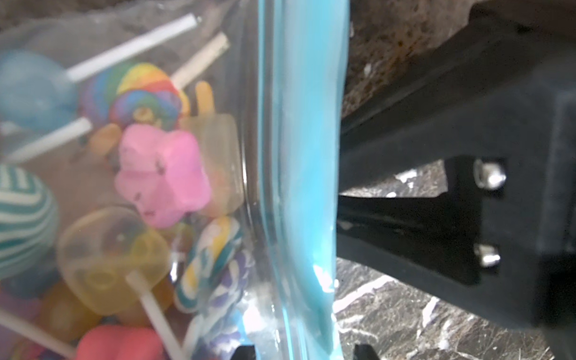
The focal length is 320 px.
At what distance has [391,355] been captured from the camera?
0.157 m

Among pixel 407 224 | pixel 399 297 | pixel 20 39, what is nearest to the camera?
pixel 20 39

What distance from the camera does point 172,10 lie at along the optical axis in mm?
85

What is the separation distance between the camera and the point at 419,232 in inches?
3.84

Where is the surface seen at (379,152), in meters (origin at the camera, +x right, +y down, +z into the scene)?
(0.022, -0.006, 0.076)

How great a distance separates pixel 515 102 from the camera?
55mm

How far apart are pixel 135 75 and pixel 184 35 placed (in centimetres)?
1.7

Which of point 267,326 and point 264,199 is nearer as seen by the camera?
point 264,199

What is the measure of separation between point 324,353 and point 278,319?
1.9 cm

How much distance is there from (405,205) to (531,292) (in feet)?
0.139

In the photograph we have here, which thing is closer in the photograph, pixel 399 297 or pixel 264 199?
pixel 264 199

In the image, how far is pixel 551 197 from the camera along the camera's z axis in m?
0.059

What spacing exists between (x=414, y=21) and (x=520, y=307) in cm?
9.2

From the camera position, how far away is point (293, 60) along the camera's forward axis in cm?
8.4

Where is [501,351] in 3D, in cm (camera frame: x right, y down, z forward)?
(14.0, 10.5, 20.0)

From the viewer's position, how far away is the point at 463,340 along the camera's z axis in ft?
0.589

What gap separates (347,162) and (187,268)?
0.050 meters

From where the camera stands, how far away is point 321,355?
0.110 metres

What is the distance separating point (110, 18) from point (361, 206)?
0.276ft

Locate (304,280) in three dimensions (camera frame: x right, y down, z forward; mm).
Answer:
(5, 28, 95)

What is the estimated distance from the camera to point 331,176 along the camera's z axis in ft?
0.276

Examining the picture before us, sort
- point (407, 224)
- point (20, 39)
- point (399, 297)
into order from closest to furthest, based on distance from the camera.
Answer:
point (20, 39)
point (407, 224)
point (399, 297)
